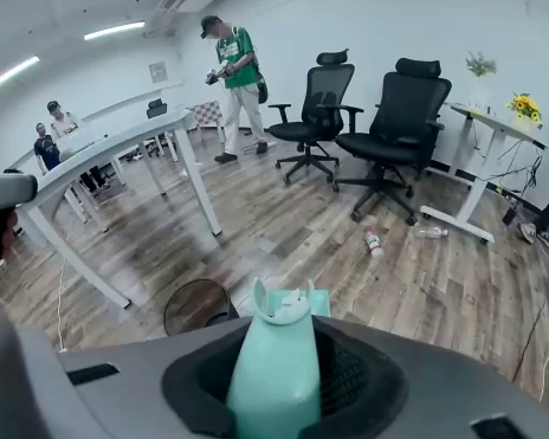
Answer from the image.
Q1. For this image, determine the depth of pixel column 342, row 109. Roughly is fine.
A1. 103 cm.

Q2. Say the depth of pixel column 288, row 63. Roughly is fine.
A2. 217 cm.

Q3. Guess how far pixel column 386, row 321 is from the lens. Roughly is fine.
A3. 59 cm.

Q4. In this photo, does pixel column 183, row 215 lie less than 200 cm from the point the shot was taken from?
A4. Yep.

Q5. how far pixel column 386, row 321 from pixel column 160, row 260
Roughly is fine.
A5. 128 cm.

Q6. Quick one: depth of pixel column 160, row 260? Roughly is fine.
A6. 103 cm.

